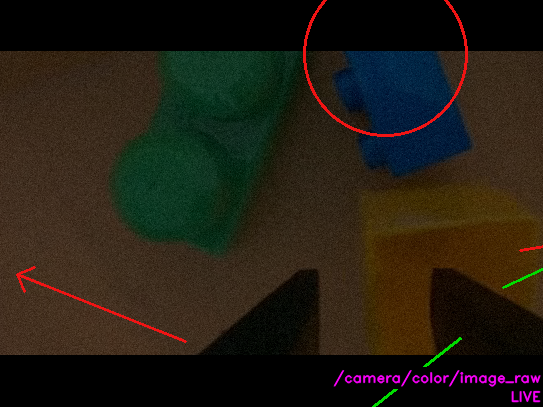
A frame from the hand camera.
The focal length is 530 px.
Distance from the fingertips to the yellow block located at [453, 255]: 0.02 metres.
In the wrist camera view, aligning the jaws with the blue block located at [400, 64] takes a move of 0.01 metres right and 0.04 metres up.
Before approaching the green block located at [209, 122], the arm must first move 0.04 metres left and 0.03 metres up.
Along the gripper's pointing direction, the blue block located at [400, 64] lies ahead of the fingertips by 0.03 metres.
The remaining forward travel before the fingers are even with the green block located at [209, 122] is 0.04 metres.
